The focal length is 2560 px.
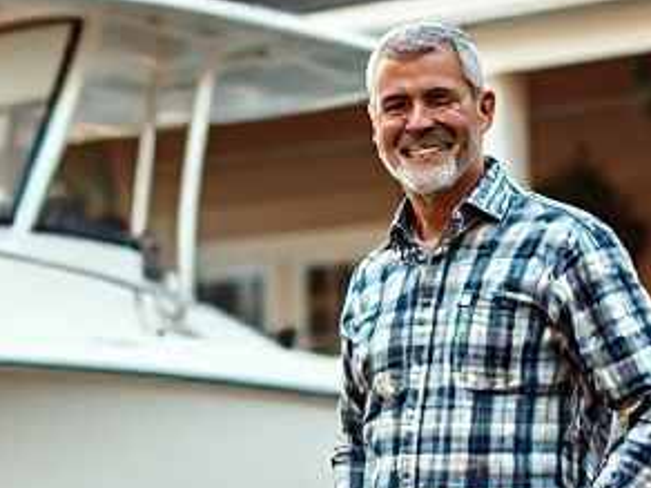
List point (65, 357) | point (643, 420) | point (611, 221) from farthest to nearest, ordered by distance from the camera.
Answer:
point (611, 221)
point (65, 357)
point (643, 420)

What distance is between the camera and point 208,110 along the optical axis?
1039 centimetres

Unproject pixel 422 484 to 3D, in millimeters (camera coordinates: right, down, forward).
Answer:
(143, 354, 3777)

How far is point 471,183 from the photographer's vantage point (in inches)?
152

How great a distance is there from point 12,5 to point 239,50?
3.24 ft

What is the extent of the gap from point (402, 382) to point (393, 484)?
15 cm

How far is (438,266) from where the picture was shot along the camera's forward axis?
385cm

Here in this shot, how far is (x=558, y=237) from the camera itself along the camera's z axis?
3795 mm

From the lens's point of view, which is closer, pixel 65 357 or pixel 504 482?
pixel 504 482

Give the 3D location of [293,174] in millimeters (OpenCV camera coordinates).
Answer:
(-196, -418, 15538)

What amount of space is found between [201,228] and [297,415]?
638cm

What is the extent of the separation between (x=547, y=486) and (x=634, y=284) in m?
0.32

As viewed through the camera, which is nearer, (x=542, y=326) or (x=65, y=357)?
(x=542, y=326)

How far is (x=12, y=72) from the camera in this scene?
397 inches

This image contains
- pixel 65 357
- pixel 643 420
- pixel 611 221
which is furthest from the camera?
pixel 611 221

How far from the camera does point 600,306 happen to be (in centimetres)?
373

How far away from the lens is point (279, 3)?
12720 millimetres

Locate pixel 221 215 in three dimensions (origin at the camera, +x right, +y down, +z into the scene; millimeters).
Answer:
(-647, -182, 16009)

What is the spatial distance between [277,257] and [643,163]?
7.48ft

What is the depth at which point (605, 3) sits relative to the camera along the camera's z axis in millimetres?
11528

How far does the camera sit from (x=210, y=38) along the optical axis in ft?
33.4

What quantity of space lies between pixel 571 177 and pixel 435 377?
10.6m

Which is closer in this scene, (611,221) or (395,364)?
(395,364)
